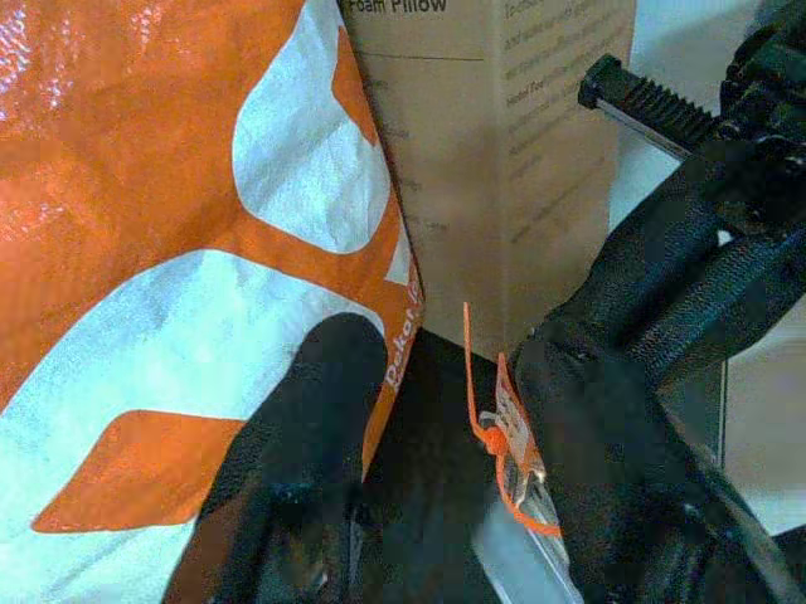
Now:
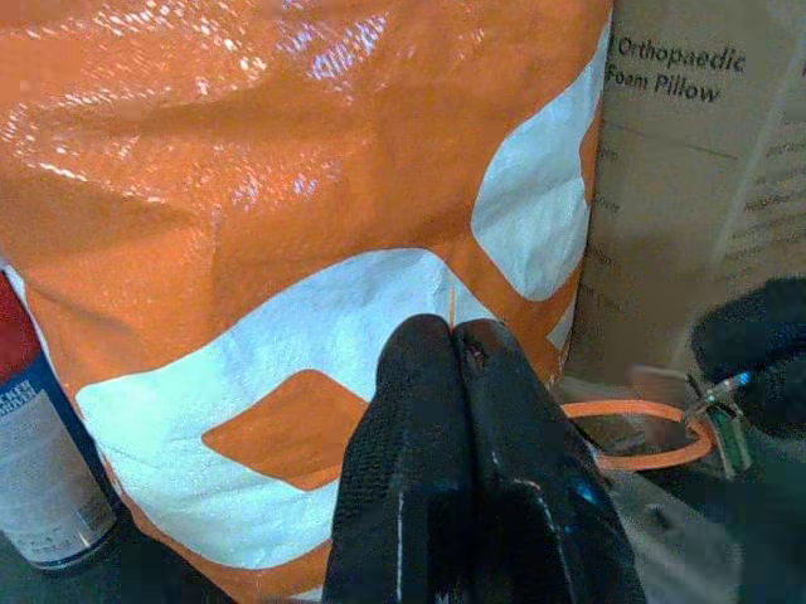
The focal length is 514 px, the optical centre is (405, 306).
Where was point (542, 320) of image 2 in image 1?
[371, 265]
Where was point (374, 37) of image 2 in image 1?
[19, 47]
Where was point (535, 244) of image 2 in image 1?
[328, 200]
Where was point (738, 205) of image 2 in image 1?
[501, 103]
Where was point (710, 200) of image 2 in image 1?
[478, 104]
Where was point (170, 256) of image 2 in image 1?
out of view
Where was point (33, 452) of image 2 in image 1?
out of view
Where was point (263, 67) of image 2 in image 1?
out of view
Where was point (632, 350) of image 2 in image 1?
[469, 261]
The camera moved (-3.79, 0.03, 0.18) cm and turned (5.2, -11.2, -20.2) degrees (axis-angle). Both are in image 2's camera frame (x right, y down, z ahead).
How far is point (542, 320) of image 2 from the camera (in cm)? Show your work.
In image 1: (371, 265)
Lens distortion: small
With the camera's turn undone = (371, 265) rotated by (-5.2, 11.2, 20.2) degrees = (478, 319)
Shift in x = 478 - 542 = -64 px
Pixels from centre = 478 - 405 = 73 px
Depth = (focal length · move right - pixels from centre · move ahead) / shift = (514 · (-3.79) - 73 · 0.18) / (-64) = (-1948.06 - 13.14) / (-64) = -1961.2 / (-64) = 30.6 cm
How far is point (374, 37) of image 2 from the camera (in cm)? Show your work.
In image 1: (19, 47)
Lens distortion: small
With the camera's turn undone = (19, 47) rotated by (-5.2, 11.2, 20.2) degrees = (254, 40)
Shift in x = 254 - 374 = -120 px
Pixels from centre = 254 - 405 = -151 px
Depth = (focal length · move right - pixels from centre · move ahead) / shift = (514 · (-3.79) - (-151) · 0.18) / (-120) = (-1948.06 - (-27.18)) / (-120) = -1920.88 / (-120) = 16.0 cm
